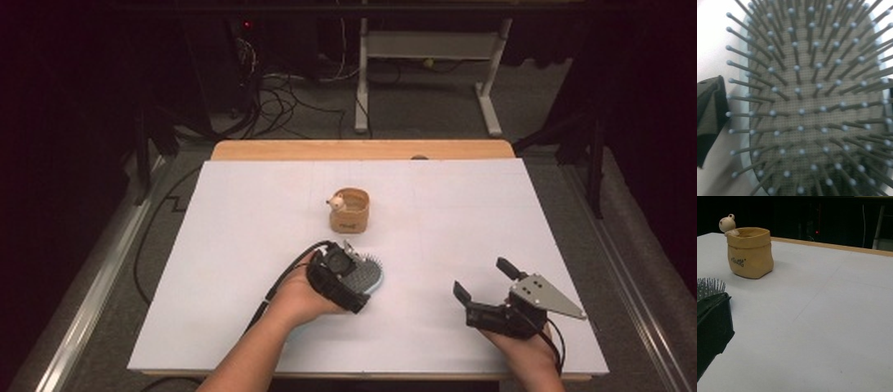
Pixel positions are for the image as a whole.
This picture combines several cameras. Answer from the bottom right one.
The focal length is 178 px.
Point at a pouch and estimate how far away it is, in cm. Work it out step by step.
Position in the image: (750, 253)
Edges: (727, 255), (770, 250)
Span in the image = √((770 − 727)² + (255 − 250)²) = 43 px
True span ≈ 7.9 cm
Distance = focal length × true span ÷ span in the image = 178 × 7.9 ÷ 43 = 32.7 cm
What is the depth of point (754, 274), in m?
0.321
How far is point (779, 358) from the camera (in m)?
0.181
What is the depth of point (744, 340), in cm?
20.3
